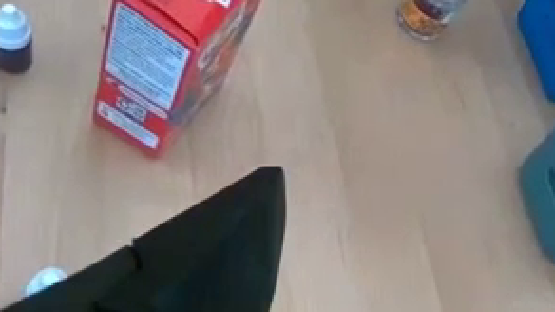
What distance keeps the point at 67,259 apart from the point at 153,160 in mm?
68

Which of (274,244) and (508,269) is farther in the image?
(508,269)

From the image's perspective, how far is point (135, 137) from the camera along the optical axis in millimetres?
364

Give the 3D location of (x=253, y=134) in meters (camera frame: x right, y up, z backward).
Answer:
(-0.013, 0.014, -0.399)

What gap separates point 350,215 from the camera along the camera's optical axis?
39.3cm

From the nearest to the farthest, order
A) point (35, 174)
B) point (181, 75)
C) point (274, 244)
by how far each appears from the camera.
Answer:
point (274, 244) < point (181, 75) < point (35, 174)

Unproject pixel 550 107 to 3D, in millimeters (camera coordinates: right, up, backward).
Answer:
(227, 39, -486)

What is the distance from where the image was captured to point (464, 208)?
0.420 metres

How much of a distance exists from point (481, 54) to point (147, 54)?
0.303m

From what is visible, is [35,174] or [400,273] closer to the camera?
[35,174]

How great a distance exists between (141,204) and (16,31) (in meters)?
0.111

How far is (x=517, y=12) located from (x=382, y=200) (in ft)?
0.819

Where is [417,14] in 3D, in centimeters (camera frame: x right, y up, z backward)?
(10.7, 10.8, -45.8)

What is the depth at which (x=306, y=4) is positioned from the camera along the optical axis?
1.502 feet

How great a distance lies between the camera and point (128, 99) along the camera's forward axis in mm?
333

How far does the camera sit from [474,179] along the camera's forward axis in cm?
43.2

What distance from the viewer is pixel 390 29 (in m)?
0.472

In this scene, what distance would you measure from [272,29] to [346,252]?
0.164m

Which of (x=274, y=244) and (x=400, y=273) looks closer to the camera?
(x=274, y=244)

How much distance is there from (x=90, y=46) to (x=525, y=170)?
0.991 feet

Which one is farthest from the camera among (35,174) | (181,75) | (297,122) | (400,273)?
(297,122)

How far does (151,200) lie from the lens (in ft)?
1.196

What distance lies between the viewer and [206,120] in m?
0.394
